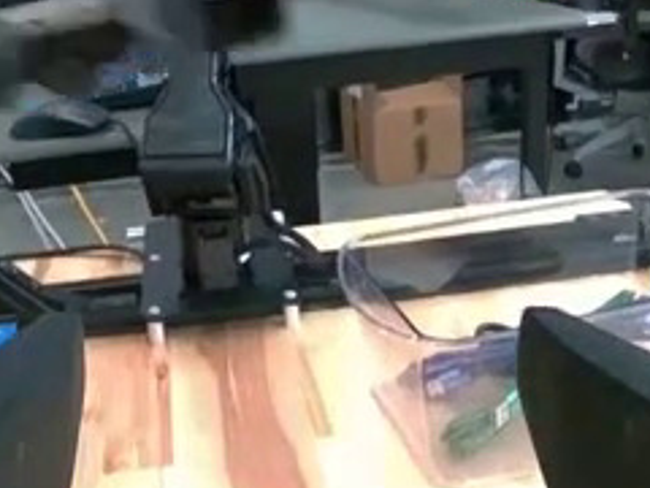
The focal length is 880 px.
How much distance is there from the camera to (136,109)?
105.7 cm

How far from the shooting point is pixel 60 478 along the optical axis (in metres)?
0.094

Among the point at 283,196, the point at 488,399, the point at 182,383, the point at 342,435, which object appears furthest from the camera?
the point at 283,196

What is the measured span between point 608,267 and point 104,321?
391mm

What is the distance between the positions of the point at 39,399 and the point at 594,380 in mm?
55

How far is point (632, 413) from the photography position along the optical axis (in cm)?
8.5

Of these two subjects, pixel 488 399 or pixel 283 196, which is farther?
pixel 283 196

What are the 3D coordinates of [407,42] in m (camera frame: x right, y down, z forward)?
(0.095, -0.240, 1.046)

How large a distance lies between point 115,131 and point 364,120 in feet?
7.986

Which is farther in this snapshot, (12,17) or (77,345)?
(12,17)

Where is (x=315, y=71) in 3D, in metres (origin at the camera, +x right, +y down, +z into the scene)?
(-0.013, -0.202, 1.024)

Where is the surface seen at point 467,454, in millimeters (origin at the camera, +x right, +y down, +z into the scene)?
(76, 114, 499)

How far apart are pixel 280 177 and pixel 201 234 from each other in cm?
37.9

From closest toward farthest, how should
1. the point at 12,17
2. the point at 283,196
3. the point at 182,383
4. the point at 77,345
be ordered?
the point at 77,345 < the point at 12,17 < the point at 182,383 < the point at 283,196

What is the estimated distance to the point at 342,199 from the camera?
326.7 centimetres

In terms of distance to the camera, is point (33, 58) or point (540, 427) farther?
point (33, 58)

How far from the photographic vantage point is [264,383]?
1.996 ft

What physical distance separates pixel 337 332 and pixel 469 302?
0.111m

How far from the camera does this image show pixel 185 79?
0.663 meters

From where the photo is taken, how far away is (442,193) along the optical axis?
10.648 feet

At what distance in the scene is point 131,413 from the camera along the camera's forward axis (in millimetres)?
579

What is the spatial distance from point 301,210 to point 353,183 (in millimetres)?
2351

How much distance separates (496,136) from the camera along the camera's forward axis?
11.819ft
